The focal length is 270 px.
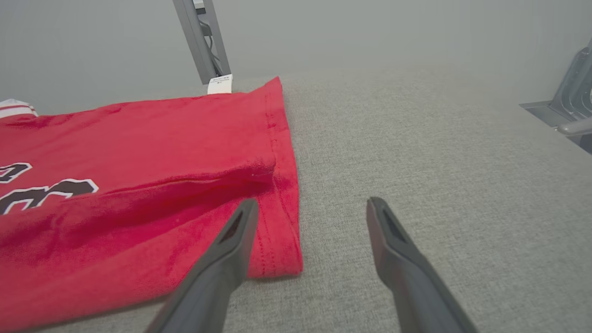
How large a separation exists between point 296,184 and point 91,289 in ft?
0.40

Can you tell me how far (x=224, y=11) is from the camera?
55.9 centimetres

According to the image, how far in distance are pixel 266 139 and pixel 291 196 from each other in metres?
0.07

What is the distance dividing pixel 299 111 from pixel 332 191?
0.11m

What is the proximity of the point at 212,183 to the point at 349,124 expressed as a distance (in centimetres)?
13.3

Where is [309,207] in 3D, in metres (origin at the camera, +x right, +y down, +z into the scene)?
(0.009, 0.026, 0.169)

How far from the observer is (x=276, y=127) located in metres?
0.23

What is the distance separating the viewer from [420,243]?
0.480 feet

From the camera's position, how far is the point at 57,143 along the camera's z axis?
0.25m

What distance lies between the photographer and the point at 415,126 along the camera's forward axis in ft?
0.76

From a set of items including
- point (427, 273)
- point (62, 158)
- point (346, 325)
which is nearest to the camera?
point (427, 273)

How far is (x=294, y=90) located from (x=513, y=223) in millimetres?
234

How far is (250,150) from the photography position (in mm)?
210

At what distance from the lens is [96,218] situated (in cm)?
15.3

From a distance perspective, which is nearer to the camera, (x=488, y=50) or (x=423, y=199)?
(x=423, y=199)

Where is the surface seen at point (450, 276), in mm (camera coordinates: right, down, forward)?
(80, 57, 132)

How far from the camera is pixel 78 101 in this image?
616 mm

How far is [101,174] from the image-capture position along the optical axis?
0.21 meters

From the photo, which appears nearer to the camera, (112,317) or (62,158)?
(112,317)

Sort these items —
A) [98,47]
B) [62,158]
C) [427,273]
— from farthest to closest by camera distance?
[98,47] → [62,158] → [427,273]

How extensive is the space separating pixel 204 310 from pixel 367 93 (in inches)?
10.40

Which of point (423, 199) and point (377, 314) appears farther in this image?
point (423, 199)

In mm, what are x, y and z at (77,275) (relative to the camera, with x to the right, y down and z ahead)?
(-112, 56, 138)
